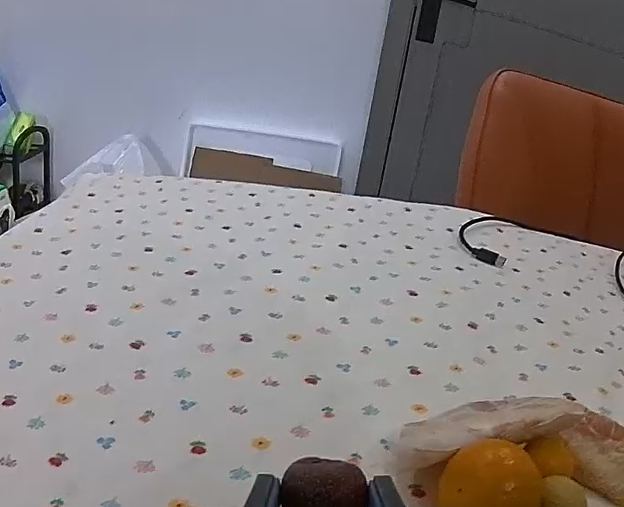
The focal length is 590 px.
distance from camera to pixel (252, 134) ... 170 cm
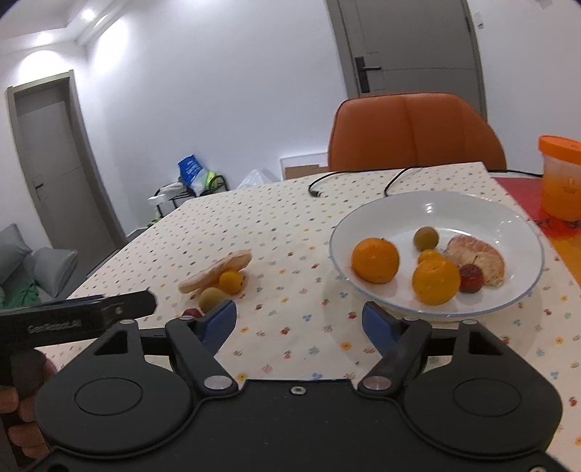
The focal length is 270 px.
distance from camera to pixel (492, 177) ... 40 cm
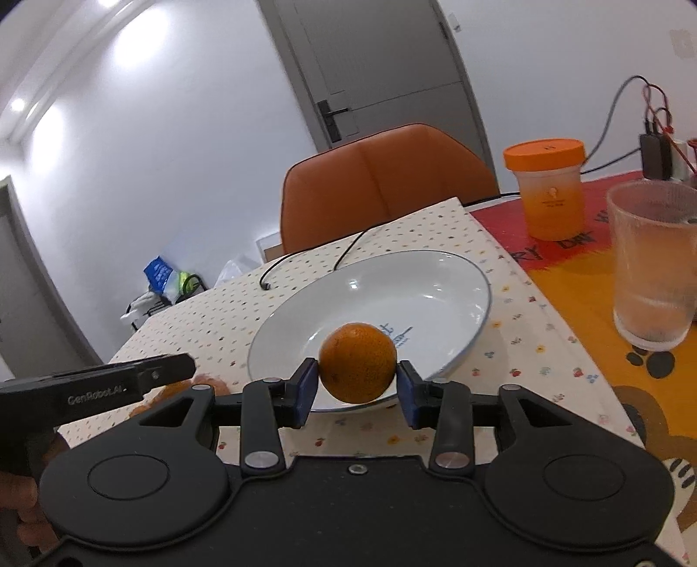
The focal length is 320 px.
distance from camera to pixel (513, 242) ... 36 cm
